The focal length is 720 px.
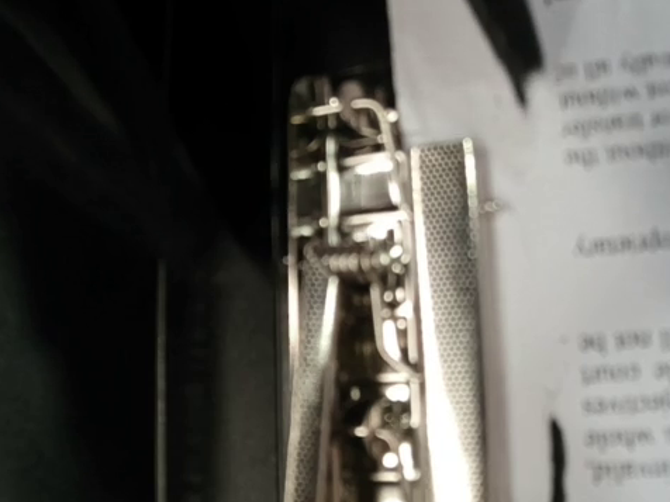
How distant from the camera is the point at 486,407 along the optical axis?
3.98 inches

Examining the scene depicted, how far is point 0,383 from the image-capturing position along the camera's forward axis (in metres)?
0.127

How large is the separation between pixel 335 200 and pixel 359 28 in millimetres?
30

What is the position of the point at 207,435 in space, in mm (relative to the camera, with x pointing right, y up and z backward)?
(-21, -30, -117)

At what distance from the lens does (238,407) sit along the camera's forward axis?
11.7 cm

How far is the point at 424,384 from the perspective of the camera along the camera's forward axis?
104 millimetres

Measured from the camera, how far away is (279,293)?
11.7 cm

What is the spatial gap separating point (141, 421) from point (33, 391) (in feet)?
0.074

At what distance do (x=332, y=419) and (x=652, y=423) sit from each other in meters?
0.045

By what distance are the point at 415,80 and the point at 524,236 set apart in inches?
1.18

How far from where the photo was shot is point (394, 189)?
4.37 inches

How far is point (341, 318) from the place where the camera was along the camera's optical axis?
109mm

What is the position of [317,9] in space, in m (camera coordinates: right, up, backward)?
(-0.003, 0.042, -0.124)

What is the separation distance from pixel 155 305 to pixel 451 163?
0.055 meters

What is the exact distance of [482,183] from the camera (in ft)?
0.349

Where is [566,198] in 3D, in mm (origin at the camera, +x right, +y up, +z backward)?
(33, 7, -103)

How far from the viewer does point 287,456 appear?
0.105 metres
